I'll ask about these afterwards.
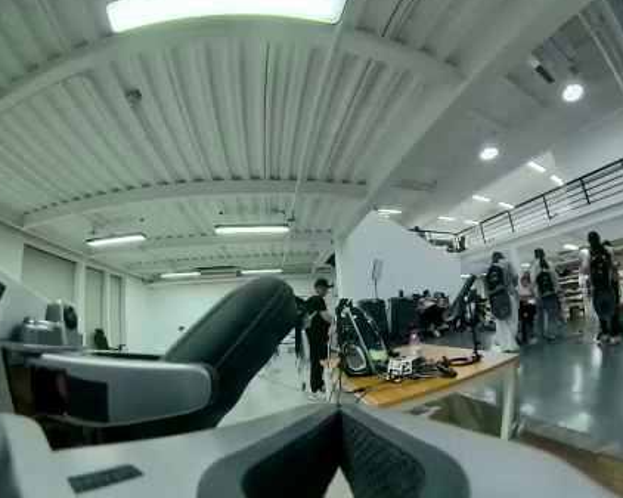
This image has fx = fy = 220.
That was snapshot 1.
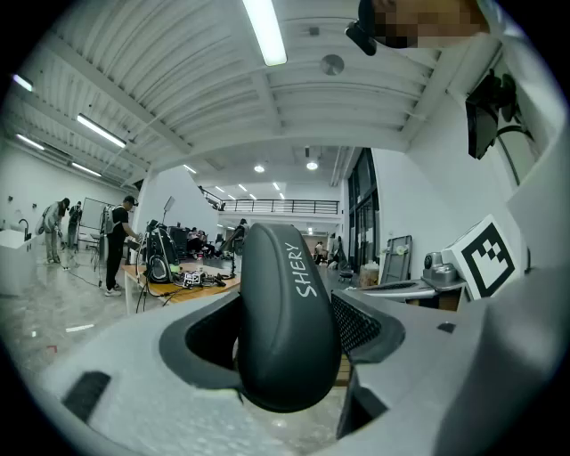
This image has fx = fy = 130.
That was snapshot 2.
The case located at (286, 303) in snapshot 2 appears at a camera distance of 0.1m.
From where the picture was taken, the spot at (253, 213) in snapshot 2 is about 7.2m away.
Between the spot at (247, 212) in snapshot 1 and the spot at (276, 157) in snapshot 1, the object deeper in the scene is the spot at (247, 212) in snapshot 1.
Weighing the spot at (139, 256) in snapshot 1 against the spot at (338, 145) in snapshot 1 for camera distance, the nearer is the spot at (338, 145) in snapshot 1.
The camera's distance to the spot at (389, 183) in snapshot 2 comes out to 2.2m.
